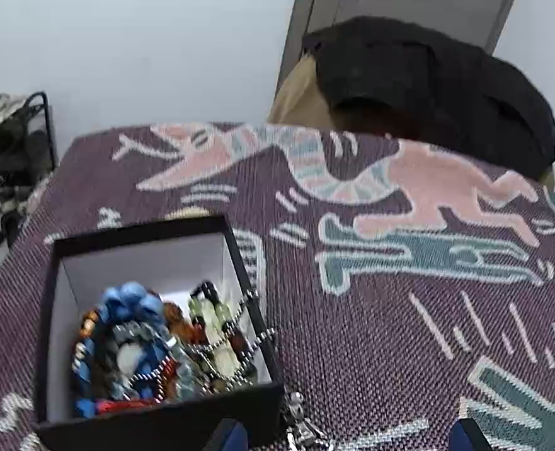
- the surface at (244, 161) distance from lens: 0.397 m.
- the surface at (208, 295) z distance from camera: 0.226 m.
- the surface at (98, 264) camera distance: 0.211 m.
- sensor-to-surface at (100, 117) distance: 1.585 m.
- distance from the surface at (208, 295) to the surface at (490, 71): 0.644 m.
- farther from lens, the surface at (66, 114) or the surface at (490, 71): The surface at (66, 114).
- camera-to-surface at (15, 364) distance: 0.185 m.
